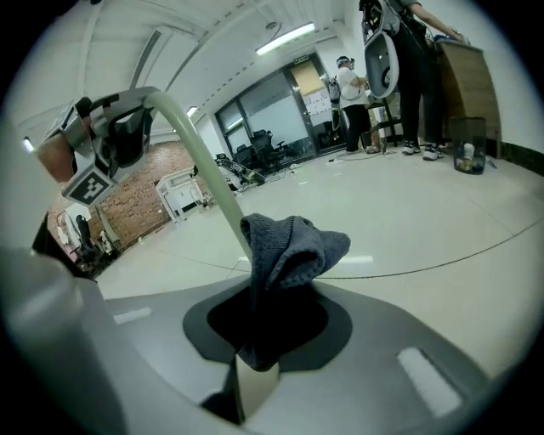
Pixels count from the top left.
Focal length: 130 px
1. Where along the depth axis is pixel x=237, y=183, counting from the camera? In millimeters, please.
Depth: 1833 mm.
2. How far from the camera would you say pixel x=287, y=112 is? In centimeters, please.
Looks like 277.9 cm.
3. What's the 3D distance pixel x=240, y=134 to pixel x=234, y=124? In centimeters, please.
Around 40.0 cm, point to point.
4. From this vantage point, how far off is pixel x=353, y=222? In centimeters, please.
34.9 cm, roughly.
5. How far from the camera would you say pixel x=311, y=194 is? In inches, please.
About 27.5 in from the camera.
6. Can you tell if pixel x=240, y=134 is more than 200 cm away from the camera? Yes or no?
Yes
